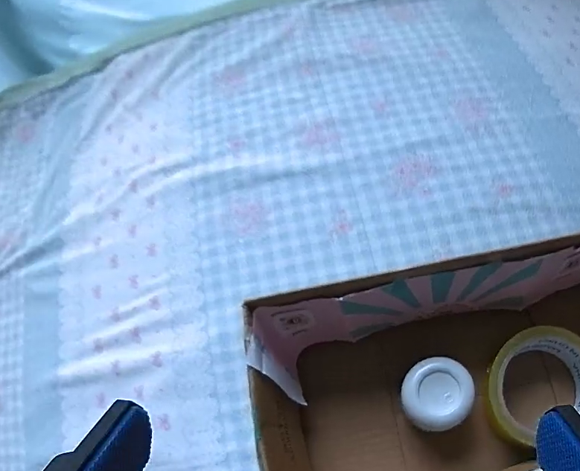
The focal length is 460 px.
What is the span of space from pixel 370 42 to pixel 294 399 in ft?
1.455

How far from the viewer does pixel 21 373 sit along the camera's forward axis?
44.4cm

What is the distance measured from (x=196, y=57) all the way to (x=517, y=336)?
1.758 feet

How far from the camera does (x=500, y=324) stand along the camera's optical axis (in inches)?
13.90

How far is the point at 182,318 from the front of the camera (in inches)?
16.87

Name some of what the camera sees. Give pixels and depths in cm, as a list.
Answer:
- bed [270,155]: 49.4 cm

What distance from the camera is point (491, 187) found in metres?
0.416

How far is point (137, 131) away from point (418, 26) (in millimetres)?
390

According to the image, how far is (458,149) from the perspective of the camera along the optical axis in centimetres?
44.5

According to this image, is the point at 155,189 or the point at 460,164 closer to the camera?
the point at 460,164

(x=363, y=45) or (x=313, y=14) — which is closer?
(x=363, y=45)

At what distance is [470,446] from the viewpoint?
0.315 m

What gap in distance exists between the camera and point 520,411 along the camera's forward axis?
1.046 feet

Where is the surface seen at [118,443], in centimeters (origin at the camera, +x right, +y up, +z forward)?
(-4.1, -4.7, 9.4)

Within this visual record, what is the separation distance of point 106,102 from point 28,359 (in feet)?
1.195

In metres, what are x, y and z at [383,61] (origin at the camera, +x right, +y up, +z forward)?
(0.109, 0.215, 0.526)

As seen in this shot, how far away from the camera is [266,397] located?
0.296 meters

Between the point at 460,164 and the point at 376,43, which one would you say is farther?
the point at 376,43
